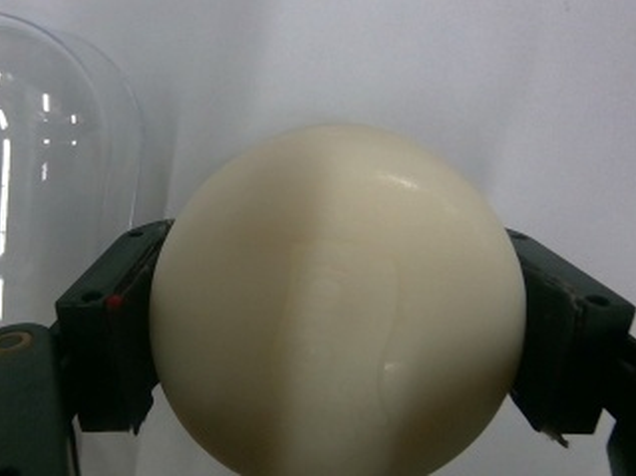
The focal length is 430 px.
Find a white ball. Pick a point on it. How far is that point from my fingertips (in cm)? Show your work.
Where the fingertips would meet: pixel (318, 266), depth ≈ 11.4 cm
White ball: pixel (337, 323), depth ≈ 6.9 cm
Ahead = object depth − fingertip depth = 6.9 − 11.4 = -4.5 cm
Right of the fingertips ≈ -0.1 cm
Down from the fingertips ≈ 0.6 cm
Distance = √(ahead² + right² + down²) = √((-4.5)² + (-0.1)² + 0.6²) = 4.5 cm
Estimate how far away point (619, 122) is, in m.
0.105
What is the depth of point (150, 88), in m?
0.105
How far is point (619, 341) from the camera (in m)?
0.066
